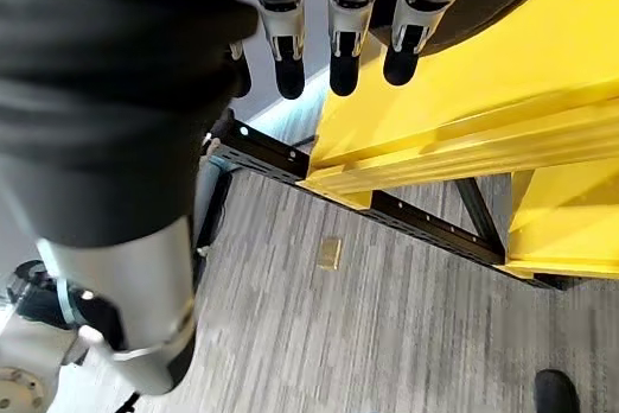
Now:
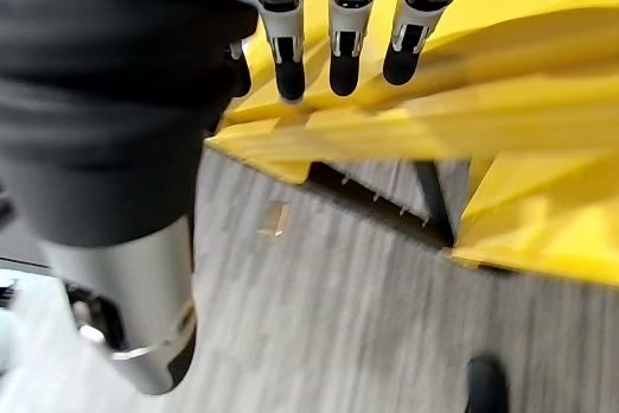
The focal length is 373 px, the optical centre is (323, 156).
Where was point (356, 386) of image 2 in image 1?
[426, 411]
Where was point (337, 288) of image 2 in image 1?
[395, 316]
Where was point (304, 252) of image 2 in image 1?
[359, 282]
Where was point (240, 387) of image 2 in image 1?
out of view
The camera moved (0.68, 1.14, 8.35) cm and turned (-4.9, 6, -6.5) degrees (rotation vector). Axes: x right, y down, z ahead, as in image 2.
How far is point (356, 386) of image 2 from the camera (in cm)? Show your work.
Match in image 1: (426, 411)
Lens distortion: small
With the camera's turn undone = (426, 411) rotated by (4.9, -6, 6.5) degrees = (355, 370)
Shift in y = 370 − 386 = -16 px
Pixels from centre = 370 − 156 = 214 px
Depth = (focal length × move down − pixels from centre × move ahead) / shift = (373 × 1.14 − 214 × 8.35) / (-16) = (425.22 − 1786.9) / (-16) = -1361.68 / (-16) = 85.1 cm
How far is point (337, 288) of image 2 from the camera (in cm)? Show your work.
Match in image 1: (395, 316)
Lens distortion: small
With the camera's turn undone = (395, 316) rotated by (4.9, -6, 6.5) degrees = (338, 282)
Shift in y = 282 − 288 = -6 px, too small to triangulate
Depth by eye ≈ 96.6 cm
